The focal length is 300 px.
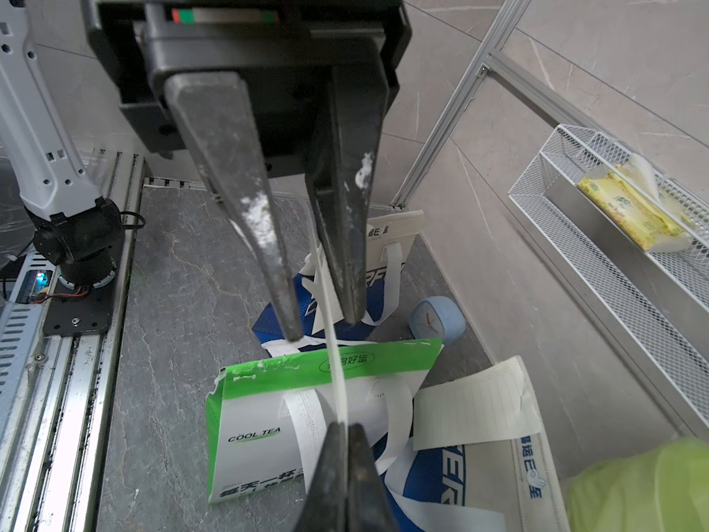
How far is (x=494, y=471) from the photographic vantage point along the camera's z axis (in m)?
0.282

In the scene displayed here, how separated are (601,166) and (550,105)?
0.739 ft

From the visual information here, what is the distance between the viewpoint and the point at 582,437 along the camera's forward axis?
553mm

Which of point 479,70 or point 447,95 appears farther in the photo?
point 447,95

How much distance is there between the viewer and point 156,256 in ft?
1.725

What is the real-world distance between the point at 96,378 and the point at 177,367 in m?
0.093

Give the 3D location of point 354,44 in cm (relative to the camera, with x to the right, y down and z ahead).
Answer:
(0.0, -6.8, 9.9)

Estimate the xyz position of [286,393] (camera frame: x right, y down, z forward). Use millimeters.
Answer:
(-54, 93, 232)

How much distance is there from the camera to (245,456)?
0.873 ft

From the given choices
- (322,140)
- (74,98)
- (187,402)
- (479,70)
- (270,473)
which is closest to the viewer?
(322,140)

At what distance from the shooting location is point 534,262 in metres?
0.636

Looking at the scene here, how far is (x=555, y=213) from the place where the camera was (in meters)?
0.573

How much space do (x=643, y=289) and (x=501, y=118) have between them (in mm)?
442

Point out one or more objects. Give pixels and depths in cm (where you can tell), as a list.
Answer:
- yellow tissue pack (626, 217): 39.3 cm
- white wire-mesh basket (677, 275)
- round-cornered pale blue clock (436, 317): 58.8 cm
- green-and-white bag (262, 415): 23.6 cm

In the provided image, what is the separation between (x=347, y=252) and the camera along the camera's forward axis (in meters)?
0.101

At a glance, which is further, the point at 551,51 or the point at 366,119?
the point at 551,51

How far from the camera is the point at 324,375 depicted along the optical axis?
0.238 metres

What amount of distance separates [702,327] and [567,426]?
10.49 inches
